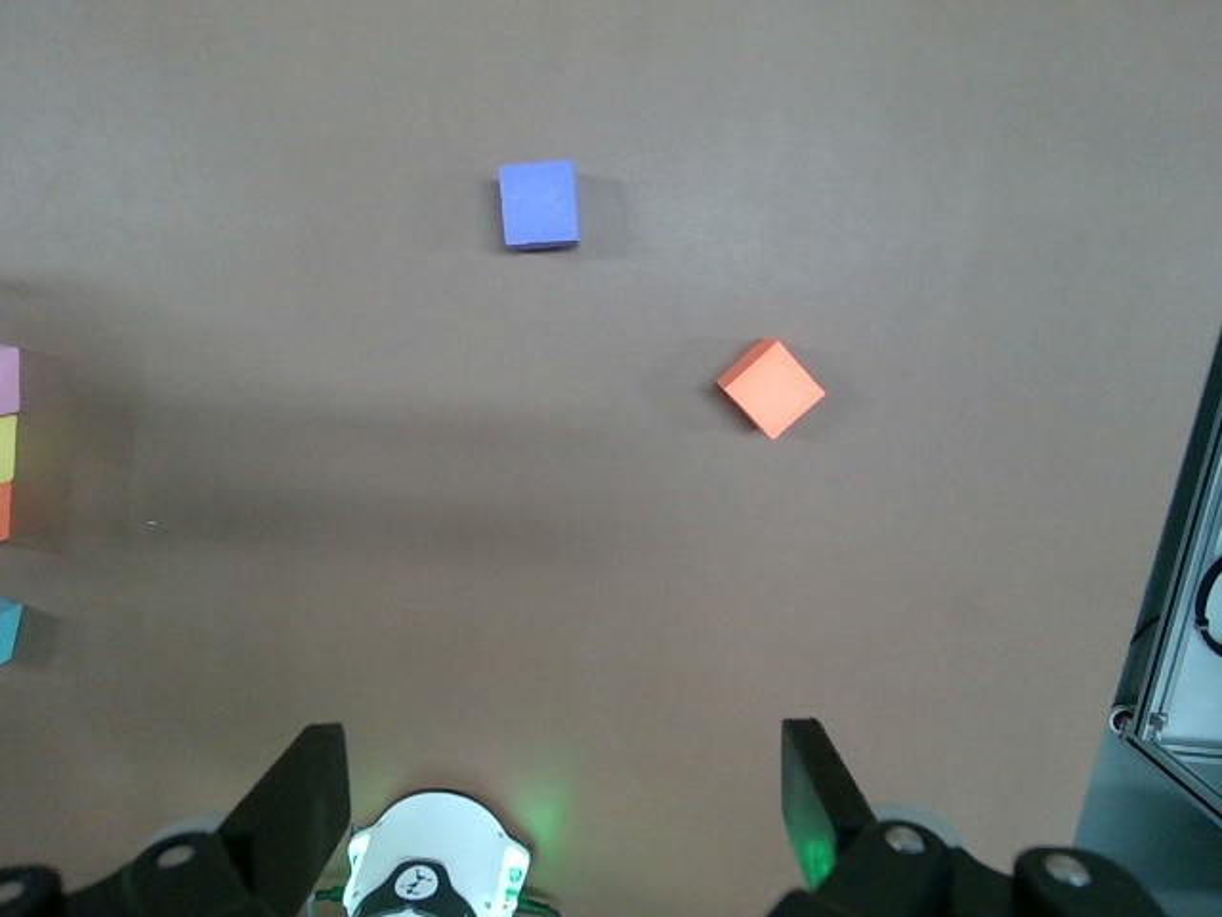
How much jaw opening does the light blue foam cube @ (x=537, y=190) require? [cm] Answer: Around 5.9 centimeters
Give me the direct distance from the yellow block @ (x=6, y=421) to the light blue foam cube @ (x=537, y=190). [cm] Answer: Around 52.6 centimeters
